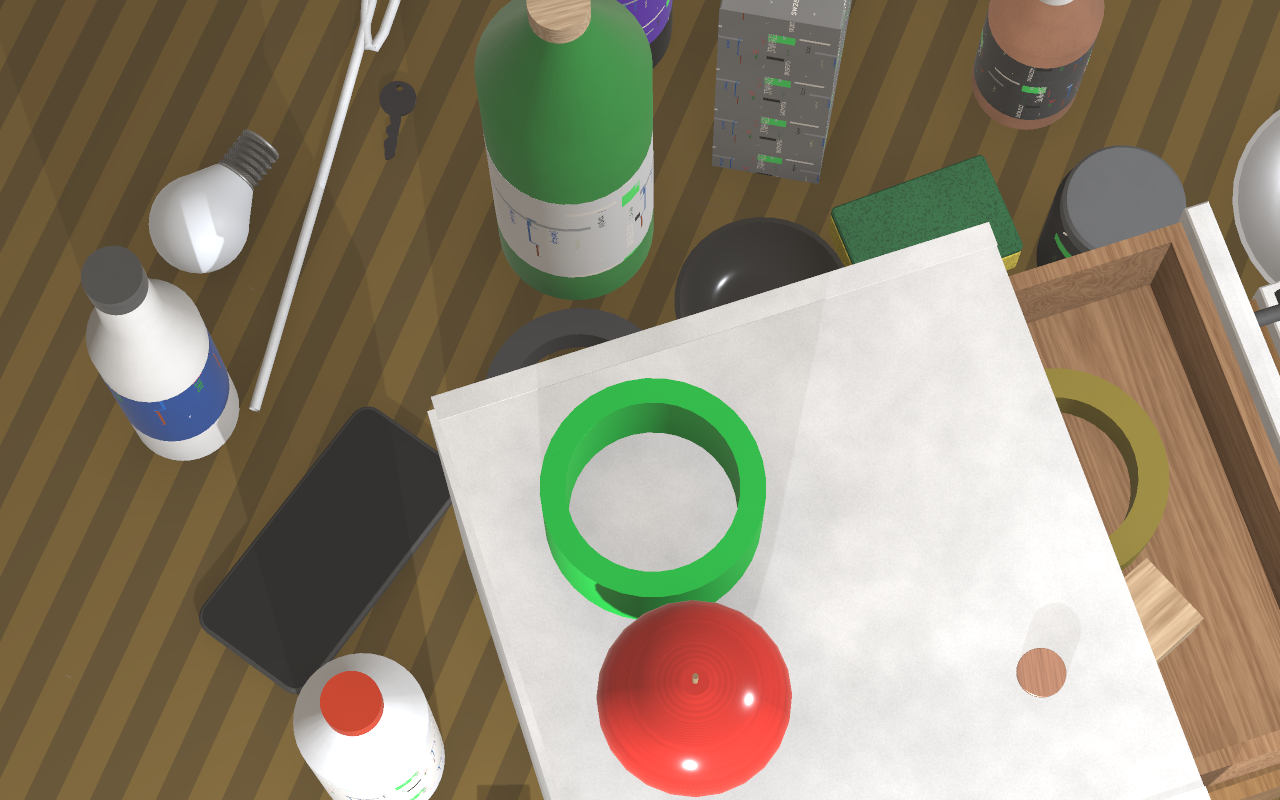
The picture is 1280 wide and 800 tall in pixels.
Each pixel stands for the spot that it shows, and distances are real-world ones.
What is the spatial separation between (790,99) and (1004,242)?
0.514 feet

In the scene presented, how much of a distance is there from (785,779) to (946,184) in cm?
46.8

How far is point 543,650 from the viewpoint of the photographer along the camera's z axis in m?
1.301

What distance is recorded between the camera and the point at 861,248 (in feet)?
5.338

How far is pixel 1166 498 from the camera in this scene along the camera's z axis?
4.553 ft

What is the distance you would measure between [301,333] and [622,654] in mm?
476

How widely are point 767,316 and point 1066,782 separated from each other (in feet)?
0.821

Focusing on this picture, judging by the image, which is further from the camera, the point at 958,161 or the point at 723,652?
the point at 958,161

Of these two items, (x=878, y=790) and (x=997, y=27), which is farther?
(x=997, y=27)

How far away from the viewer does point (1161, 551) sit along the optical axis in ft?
4.610

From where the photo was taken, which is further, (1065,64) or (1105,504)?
(1065,64)

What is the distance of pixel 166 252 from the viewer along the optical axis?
1.625 m

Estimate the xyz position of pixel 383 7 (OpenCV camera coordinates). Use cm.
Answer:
(-14.9, -22.9, 170.7)

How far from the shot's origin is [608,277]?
5.349ft

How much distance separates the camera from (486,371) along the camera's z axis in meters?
1.644

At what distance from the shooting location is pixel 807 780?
4.213 ft

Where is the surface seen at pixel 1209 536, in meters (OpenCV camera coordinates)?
(0.273, 0.066, 1.407)
